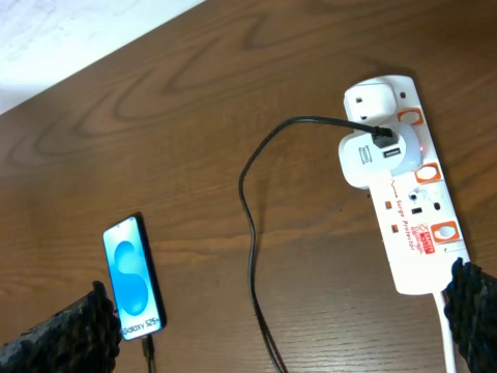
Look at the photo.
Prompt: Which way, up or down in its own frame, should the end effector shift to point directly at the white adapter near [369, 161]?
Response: Down

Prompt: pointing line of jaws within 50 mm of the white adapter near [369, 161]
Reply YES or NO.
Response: NO

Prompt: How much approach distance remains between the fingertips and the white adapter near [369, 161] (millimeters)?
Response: Approximately 203 mm

